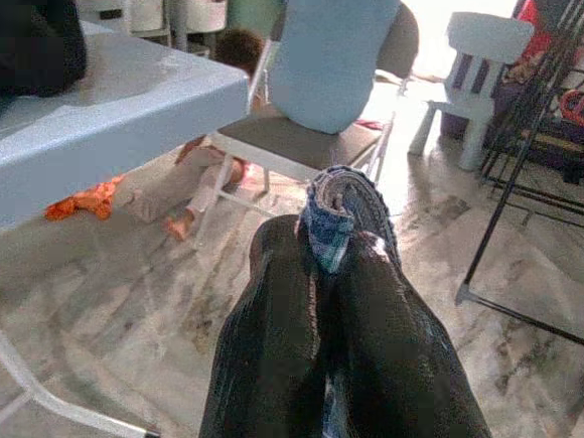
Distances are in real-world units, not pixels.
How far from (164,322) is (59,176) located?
0.78m

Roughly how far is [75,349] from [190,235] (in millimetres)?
439

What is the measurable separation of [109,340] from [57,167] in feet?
2.52

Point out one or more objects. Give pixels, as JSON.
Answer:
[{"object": "cloth", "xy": [334, 207]}]

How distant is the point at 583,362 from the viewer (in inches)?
41.22

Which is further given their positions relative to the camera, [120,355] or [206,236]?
[206,236]

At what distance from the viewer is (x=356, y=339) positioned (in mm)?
64

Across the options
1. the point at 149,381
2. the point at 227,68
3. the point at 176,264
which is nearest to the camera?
the point at 227,68

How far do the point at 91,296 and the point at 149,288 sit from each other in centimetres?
13.7

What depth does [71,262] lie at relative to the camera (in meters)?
1.09

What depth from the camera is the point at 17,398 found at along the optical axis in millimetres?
764

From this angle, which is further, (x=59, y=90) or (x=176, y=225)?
(x=176, y=225)

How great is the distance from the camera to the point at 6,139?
10.62 inches

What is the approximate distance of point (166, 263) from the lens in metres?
1.14

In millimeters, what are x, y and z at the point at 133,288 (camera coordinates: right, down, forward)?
(-407, 179, 1059)

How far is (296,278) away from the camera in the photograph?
6.9cm

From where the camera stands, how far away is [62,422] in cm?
78.5

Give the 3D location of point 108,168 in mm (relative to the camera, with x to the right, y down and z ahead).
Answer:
(-140, -38, 313)
